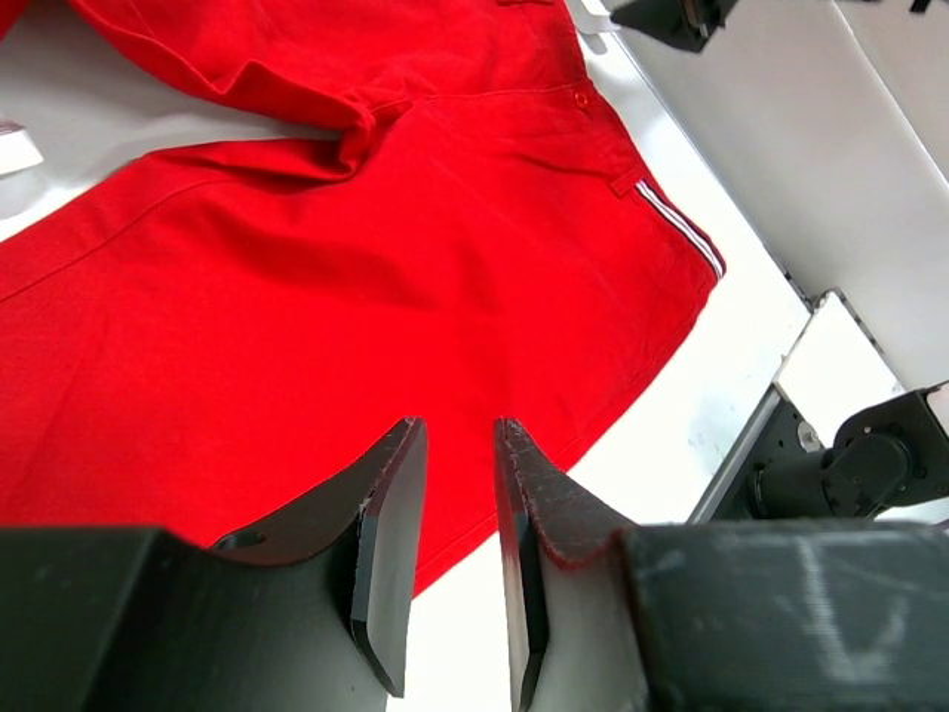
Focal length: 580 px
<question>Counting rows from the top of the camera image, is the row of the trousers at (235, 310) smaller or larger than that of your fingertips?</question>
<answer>Smaller.</answer>
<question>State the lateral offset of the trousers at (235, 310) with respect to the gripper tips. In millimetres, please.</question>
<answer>Left 115 mm.</answer>
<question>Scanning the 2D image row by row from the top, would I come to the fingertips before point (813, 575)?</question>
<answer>Yes.</answer>
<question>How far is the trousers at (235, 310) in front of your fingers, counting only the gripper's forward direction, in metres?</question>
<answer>About 0.121 m.</answer>
